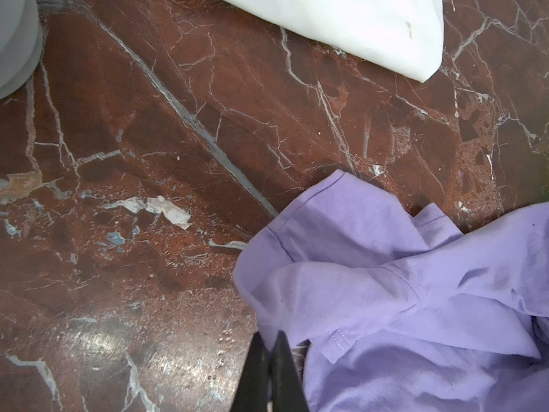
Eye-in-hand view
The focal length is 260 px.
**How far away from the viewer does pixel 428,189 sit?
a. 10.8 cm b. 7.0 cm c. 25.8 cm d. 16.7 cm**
c

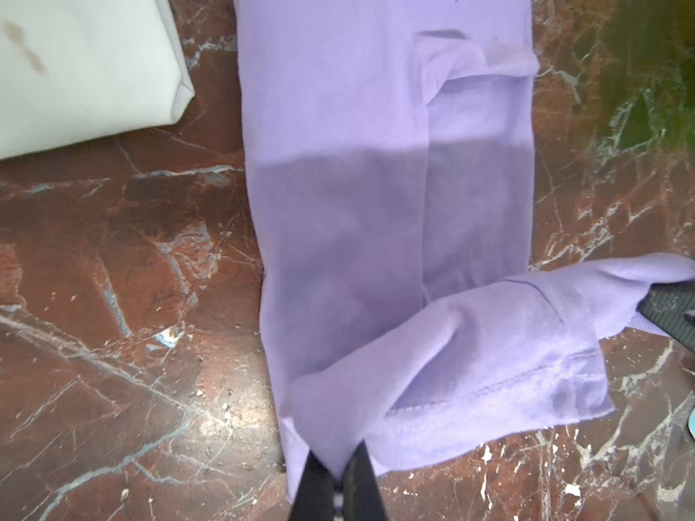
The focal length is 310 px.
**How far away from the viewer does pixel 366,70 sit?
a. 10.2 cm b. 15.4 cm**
b

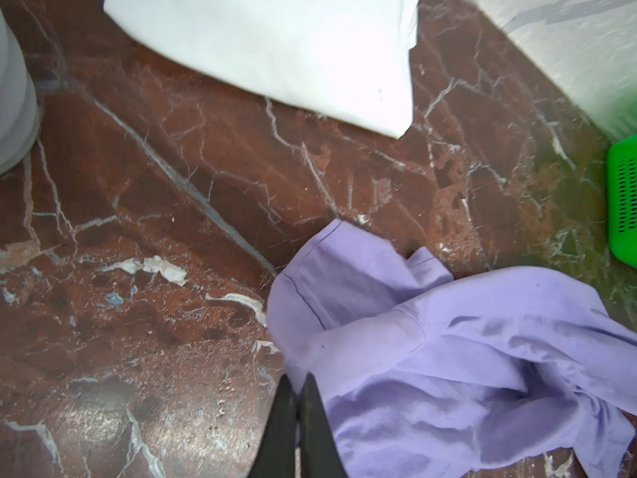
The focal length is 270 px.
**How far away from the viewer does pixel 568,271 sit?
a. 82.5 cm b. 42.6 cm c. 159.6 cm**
b

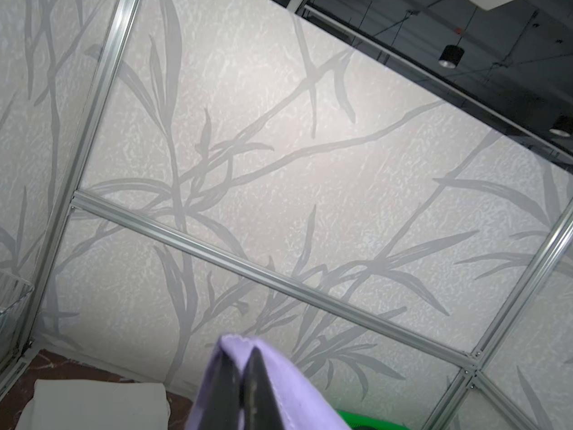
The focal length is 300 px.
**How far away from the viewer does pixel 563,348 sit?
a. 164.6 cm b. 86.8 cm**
b

